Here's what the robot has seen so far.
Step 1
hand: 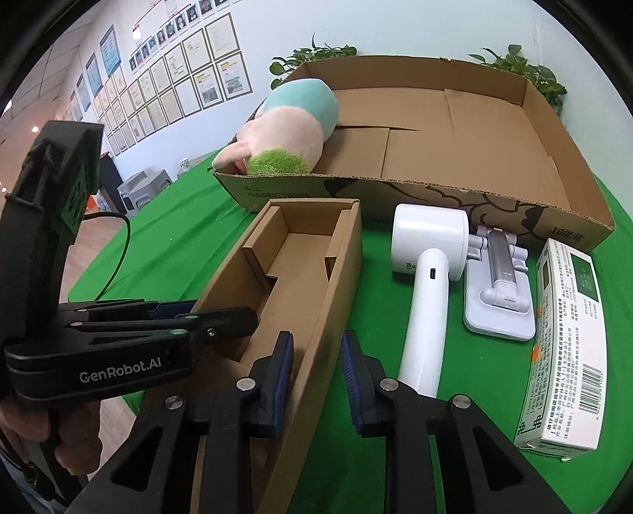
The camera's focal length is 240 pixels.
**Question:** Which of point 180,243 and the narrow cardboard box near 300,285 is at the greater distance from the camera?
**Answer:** Point 180,243

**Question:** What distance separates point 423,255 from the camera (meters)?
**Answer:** 0.153 meters

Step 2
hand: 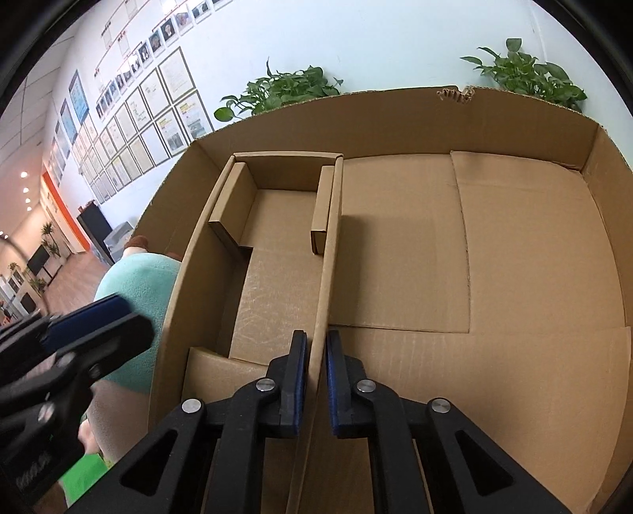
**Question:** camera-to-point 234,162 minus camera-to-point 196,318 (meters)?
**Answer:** 0.030 meters

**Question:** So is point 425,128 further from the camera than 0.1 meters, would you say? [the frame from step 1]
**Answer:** Yep

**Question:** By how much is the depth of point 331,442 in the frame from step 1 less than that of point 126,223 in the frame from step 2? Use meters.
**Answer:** 1.917 meters

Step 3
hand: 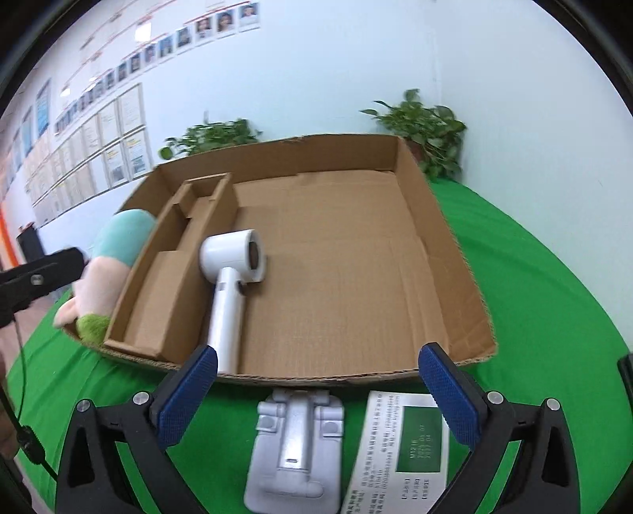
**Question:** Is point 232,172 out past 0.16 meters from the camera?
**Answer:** Yep

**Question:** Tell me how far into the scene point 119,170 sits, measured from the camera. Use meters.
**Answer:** 1.185 meters

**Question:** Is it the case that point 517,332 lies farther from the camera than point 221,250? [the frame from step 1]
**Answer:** Nope

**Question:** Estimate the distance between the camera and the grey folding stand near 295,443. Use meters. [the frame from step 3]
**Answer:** 0.143 meters

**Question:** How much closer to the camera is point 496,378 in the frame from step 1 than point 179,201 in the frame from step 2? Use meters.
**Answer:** 0.129 meters

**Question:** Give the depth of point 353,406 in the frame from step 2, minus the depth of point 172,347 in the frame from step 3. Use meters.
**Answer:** -0.101 meters

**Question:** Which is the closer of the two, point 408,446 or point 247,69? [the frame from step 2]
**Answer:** Point 408,446

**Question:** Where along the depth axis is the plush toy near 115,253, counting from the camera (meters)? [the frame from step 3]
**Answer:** 0.203 meters

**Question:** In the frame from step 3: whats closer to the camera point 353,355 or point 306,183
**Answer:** Point 353,355

